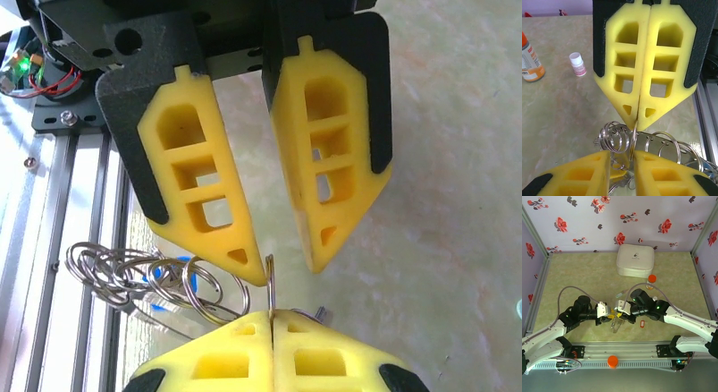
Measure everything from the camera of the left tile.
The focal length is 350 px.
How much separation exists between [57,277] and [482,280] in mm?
328

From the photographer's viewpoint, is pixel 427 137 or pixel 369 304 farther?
pixel 427 137

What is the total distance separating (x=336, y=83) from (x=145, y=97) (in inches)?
1.88

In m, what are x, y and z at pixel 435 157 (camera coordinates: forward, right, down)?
(0.314, 0.159, -0.036)

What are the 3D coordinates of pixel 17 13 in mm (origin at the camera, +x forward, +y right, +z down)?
(267, -188, -140)

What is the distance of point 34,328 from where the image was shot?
24.9 centimetres

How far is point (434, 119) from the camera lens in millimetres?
333

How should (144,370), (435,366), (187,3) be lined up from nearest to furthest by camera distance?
(144,370) → (187,3) → (435,366)

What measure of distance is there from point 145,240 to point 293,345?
0.23 m

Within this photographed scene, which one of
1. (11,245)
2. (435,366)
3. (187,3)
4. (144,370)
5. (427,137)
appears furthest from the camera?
(427,137)

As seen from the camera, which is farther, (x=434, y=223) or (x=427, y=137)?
(x=427, y=137)

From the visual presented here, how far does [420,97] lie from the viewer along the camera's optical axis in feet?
1.13

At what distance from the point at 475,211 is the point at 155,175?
0.29m

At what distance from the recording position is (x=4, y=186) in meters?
0.29

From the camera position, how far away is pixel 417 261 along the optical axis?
0.27 m

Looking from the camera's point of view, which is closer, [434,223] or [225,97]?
[434,223]

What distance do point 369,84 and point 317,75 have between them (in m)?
0.01

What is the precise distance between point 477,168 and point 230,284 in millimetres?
242

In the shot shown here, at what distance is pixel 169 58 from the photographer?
8.3 centimetres

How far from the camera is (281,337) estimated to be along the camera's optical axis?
75mm

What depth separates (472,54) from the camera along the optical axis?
37.0cm

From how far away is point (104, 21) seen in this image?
0.281 feet

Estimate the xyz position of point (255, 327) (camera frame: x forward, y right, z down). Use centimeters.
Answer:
(8.1, -0.1, 3.1)
